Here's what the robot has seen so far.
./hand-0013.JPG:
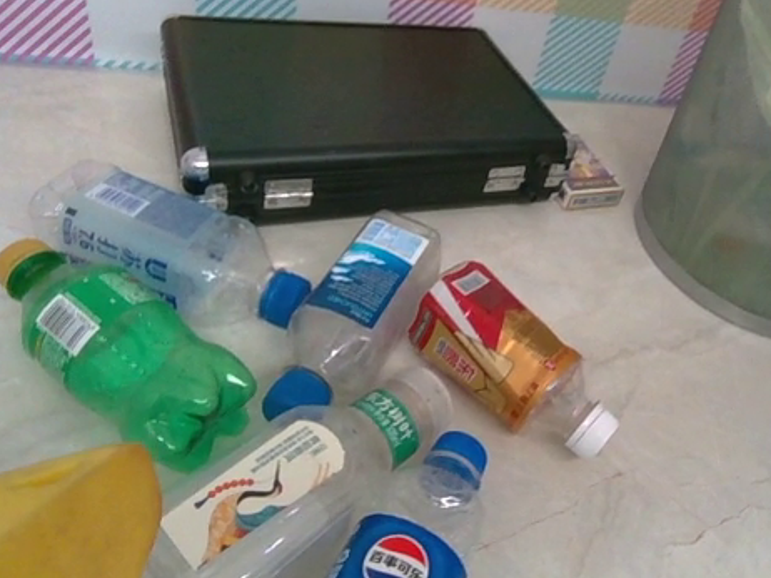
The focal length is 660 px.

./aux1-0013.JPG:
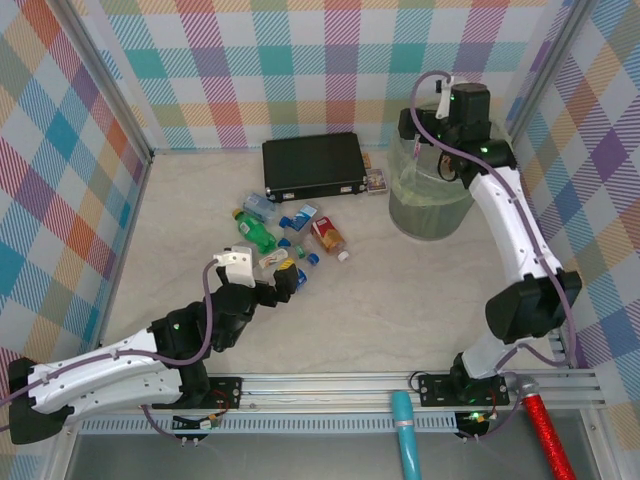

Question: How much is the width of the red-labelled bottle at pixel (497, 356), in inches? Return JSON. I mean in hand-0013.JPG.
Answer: {"value_in": 2.2}

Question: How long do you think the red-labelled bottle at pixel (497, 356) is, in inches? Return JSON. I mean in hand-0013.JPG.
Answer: {"value_in": 5.1}

